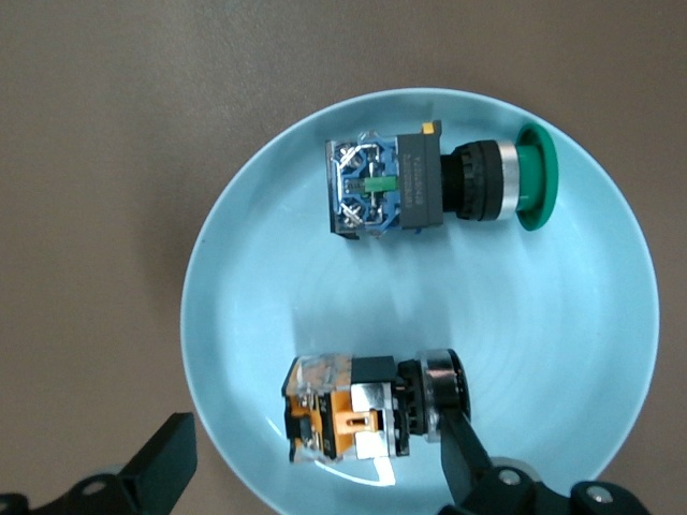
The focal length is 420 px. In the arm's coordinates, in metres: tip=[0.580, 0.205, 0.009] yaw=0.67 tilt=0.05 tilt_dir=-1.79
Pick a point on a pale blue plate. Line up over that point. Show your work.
Pale blue plate: at (247, 269)
Where the gripper would land: (320, 419)
Error right in the picture ≈ -0.032 m
Error up in the picture ≈ 0.057 m
Picture right, in the arm's axes = (cos(yaw), sin(yaw)) = (cos(0.67), sin(0.67)) = (0.784, 0.621)
Picture up, in the arm's axes = (-sin(yaw), cos(yaw)) = (-0.621, 0.784)
Move = error right · picture right + error up · picture up = -0.032 · (0.784, 0.621) + 0.057 · (-0.621, 0.784) = (-0.060, 0.025) m
Goal = tip + move = (0.580, 0.205) + (-0.060, 0.025) = (0.520, 0.230) m
Length of the move = √((-0.060)² + 0.025²) = 0.065 m
Already lined up (within 0.02 m)? 0.065 ≥ 0.02, so no
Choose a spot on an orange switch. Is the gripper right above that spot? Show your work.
Orange switch: at (365, 414)
Where the gripper would land: (320, 419)
Error right in the picture ≈ 0.017 m
Error up in the picture ≈ 0.011 m
Picture right, in the arm's axes = (cos(yaw), sin(yaw)) = (cos(0.67), sin(0.67)) = (0.784, 0.621)
Picture up, in the arm's axes = (-sin(yaw), cos(yaw)) = (-0.621, 0.784)
Move = error right · picture right + error up · picture up = 0.017 · (0.784, 0.621) + 0.011 · (-0.621, 0.784) = (0.006, 0.019) m
Goal = tip + move = (0.580, 0.205) + (0.006, 0.019) = (0.586, 0.224) m
Length of the move = √(0.006² + 0.019²) = 0.01992 m
Lined up (within 0.02 m)? 0.01992 < 0.02, so yes
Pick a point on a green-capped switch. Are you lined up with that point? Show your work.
Green-capped switch: at (429, 189)
Where the gripper would land: (320, 419)
Error right in the picture ≈ 0.041 m
Error up in the picture ≈ 0.089 m
Picture right, in the arm's axes = (cos(yaw), sin(yaw)) = (cos(0.67), sin(0.67)) = (0.784, 0.621)
Picture up, in the arm's axes = (-sin(yaw), cos(yaw)) = (-0.621, 0.784)
Move = error right · picture right + error up · picture up = 0.041 · (0.784, 0.621) + 0.089 · (-0.621, 0.784) = (-0.023, 0.095) m
Goal = tip + move = (0.580, 0.205) + (-0.023, 0.095) = (0.557, 0.300) m
Length of the move = √((-0.023)² + 0.095²) = 0.098 m
Lined up (within 0.02 m)? 0.098 ≥ 0.02, so no
